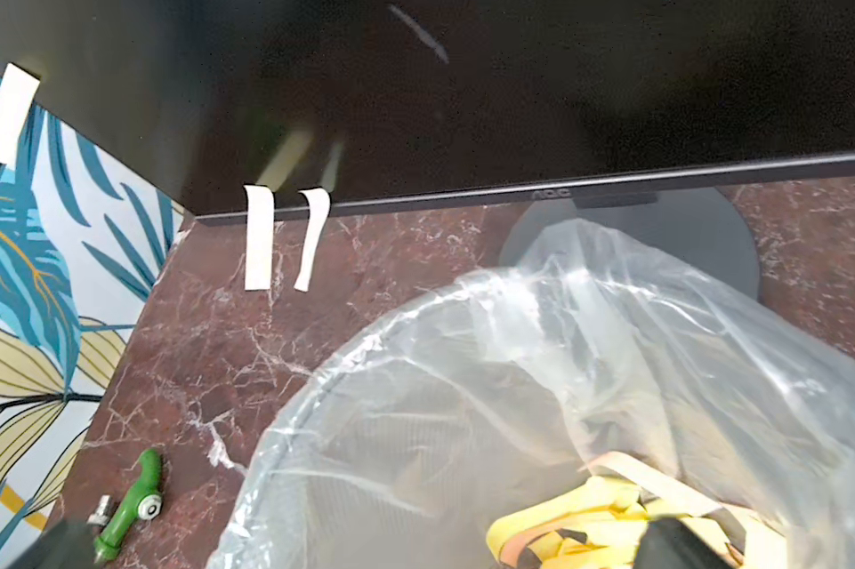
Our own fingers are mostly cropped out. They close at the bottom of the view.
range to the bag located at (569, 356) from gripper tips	5.7in
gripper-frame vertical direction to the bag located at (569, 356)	down
